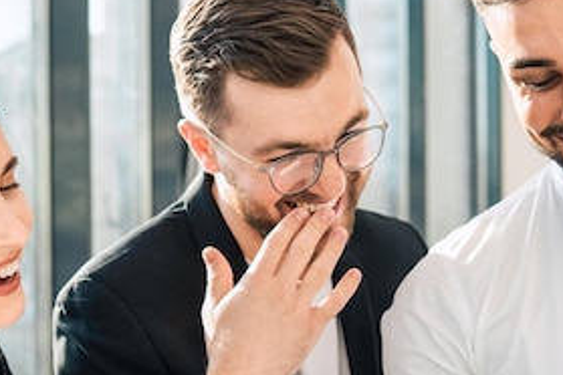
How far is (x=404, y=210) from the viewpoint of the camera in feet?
23.5

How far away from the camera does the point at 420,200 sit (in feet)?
23.9

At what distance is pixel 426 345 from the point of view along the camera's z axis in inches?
55.0

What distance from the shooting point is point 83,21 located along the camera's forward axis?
3.25m

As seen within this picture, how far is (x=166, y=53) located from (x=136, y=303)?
2487 mm

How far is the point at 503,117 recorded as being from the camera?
350 inches

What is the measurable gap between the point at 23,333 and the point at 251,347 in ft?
6.07

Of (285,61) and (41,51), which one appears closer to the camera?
(285,61)

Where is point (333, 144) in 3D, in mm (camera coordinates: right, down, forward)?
(66, -54, 1544)

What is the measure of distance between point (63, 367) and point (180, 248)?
0.21m

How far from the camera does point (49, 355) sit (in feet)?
10.2

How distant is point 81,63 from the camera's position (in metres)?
3.24

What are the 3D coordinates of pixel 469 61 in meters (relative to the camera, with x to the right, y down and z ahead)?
(1.27, -0.85, 8.36)

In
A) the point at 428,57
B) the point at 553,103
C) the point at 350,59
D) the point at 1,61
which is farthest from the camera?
the point at 428,57

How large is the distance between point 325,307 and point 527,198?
322mm

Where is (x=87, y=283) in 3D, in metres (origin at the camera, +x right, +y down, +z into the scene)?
(-0.24, 0.12, 1.55)

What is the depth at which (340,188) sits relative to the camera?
153cm

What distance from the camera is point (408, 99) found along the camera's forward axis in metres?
7.25

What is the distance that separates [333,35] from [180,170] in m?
2.47

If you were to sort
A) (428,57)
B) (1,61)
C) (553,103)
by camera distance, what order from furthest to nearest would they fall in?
(428,57) > (1,61) > (553,103)

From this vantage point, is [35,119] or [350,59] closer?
[350,59]

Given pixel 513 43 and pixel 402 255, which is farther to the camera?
pixel 402 255

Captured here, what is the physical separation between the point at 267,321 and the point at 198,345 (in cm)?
24
